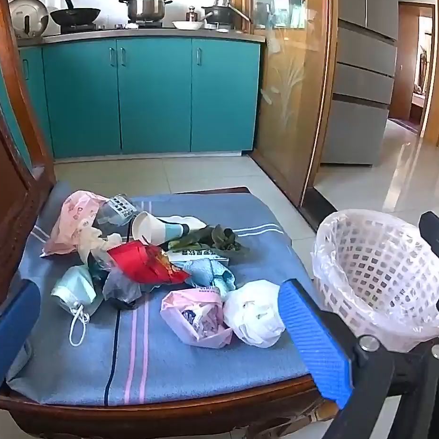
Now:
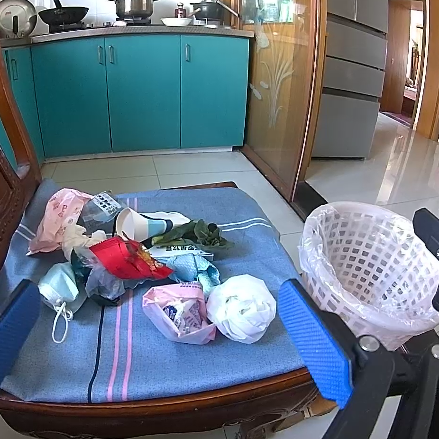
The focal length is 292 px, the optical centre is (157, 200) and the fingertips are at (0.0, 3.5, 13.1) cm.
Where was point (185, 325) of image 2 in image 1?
[203, 329]
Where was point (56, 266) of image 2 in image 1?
[73, 269]
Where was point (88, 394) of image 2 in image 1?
[105, 397]
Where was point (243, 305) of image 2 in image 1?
[260, 310]
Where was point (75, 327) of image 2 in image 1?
[91, 330]
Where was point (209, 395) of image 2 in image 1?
[224, 398]
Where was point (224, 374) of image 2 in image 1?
[239, 378]
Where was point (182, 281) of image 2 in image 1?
[199, 286]
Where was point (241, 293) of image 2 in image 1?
[257, 298]
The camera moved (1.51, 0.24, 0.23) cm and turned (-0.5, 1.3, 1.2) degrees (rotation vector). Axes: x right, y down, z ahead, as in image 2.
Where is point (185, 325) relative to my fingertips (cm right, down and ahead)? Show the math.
Match in image 1: (203, 329)
Lens distortion: too large to triangulate
Estimated depth ≈ 27.1 cm
Right of the camera ≈ 2.8 cm
Down from the camera ≈ 12.5 cm
From the fingertips = (right, down, depth) - fingertips = (2.8, 12.5, 27.1) - (0.0, 3.5, 13.1) = (2.8, 9.0, 14.0) cm
Between the fingers? no
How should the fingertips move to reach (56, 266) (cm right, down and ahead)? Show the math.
Match in image 1: (73, 269)
Lens distortion: too large to triangulate
Estimated depth ≈ 33.9 cm
Right of the camera ≈ -12.4 cm
Down from the camera ≈ 8.1 cm
From the fingertips = (right, down, depth) - fingertips = (-12.4, 8.1, 33.9) - (0.0, 3.5, 13.1) = (-12.4, 4.6, 20.8) cm
Between the fingers? no
